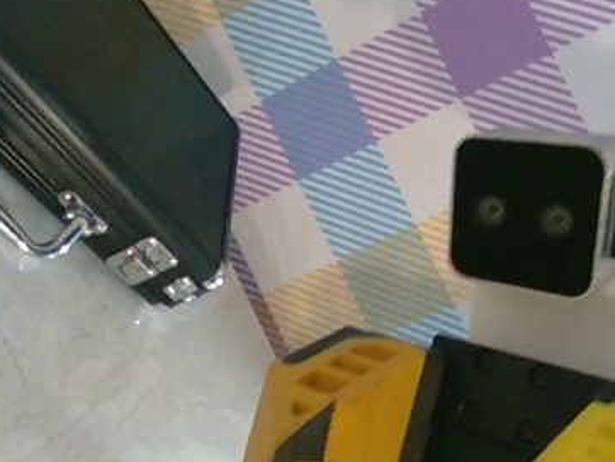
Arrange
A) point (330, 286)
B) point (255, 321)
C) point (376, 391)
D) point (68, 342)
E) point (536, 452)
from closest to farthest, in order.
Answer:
point (376, 391) < point (536, 452) < point (68, 342) < point (255, 321) < point (330, 286)

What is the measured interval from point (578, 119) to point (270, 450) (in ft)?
1.80

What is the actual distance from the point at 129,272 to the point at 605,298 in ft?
1.08

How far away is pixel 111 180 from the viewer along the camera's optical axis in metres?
0.40

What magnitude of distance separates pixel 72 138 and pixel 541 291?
292 millimetres

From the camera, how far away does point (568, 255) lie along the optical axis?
176mm

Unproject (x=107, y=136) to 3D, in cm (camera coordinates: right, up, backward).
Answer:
(-11.9, 5.6, -40.2)

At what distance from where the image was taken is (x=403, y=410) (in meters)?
0.17

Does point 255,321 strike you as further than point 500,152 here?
Yes

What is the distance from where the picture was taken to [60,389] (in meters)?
0.37

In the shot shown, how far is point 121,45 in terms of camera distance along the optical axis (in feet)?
1.54

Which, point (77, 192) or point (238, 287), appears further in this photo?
point (238, 287)

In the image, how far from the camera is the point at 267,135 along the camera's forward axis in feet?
2.21

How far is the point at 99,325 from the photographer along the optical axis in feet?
1.40

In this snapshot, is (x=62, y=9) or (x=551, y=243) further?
(x=62, y=9)

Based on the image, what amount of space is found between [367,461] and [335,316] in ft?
1.74

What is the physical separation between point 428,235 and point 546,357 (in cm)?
46.7

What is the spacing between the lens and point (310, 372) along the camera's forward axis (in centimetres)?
15.4

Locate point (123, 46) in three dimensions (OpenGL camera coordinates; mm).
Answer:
(-128, 128, -470)

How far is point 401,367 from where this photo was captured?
16.2cm

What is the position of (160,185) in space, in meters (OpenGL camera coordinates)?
(-0.095, 0.029, -0.434)

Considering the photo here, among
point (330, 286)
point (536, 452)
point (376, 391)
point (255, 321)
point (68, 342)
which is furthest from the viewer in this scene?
point (330, 286)

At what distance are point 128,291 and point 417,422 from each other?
0.33 meters
